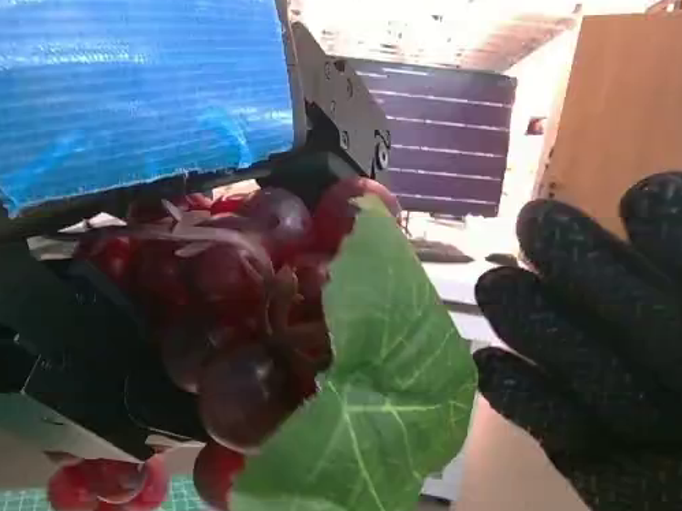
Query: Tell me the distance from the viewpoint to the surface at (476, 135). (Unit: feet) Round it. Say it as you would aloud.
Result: four feet
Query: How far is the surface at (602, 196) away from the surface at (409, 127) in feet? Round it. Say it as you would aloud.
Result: ten feet
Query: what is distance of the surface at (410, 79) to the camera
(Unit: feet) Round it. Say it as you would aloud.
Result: four feet
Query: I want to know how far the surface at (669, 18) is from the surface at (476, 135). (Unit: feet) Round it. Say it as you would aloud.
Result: eleven feet
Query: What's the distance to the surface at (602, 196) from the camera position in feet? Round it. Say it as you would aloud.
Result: thirteen feet
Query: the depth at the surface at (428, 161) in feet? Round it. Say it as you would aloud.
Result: four feet
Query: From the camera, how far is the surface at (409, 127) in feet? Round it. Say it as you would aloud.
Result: four feet
